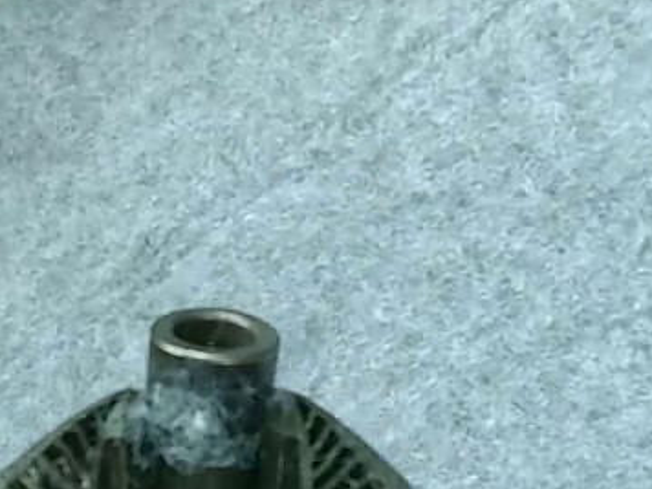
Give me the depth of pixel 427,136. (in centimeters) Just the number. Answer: 22.7
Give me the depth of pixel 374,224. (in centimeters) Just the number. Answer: 22.2
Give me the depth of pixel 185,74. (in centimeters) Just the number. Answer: 24.1
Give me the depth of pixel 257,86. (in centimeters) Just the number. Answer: 23.7
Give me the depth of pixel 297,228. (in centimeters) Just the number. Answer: 22.4
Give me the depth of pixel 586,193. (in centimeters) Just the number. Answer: 21.8
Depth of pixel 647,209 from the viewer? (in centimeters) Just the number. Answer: 21.5
